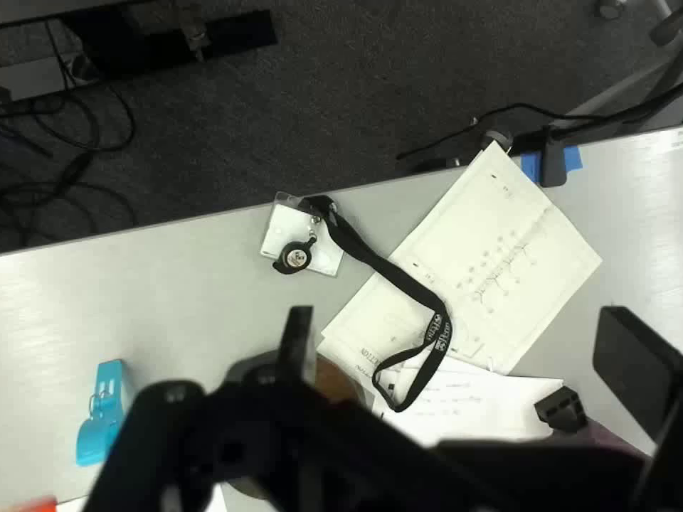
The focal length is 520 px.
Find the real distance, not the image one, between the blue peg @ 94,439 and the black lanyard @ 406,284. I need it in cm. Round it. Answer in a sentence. The Euclidean distance from the blue peg @ 94,439 to the black lanyard @ 406,284 measures 33 centimeters.
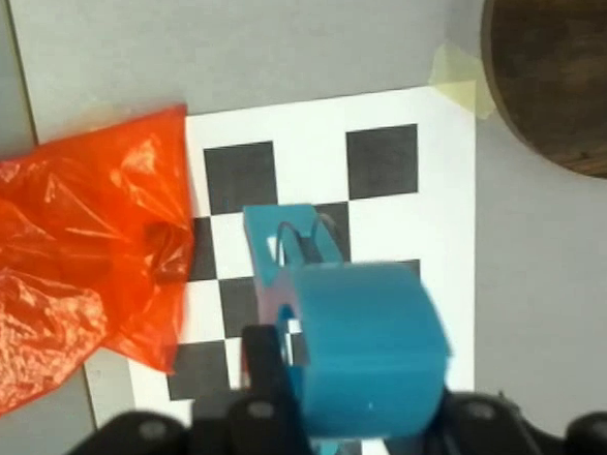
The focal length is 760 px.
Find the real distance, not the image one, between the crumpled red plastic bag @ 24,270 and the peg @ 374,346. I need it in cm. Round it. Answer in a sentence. The Euclidean distance from the crumpled red plastic bag @ 24,270 to the peg @ 374,346 measures 33 centimeters.
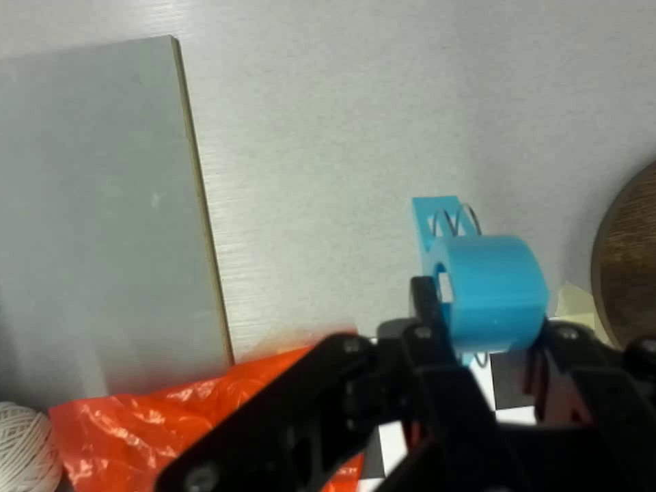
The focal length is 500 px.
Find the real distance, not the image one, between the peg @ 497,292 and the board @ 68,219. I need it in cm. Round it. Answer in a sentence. The Euclidean distance from the peg @ 497,292 to the board @ 68,219 measures 32 centimeters.
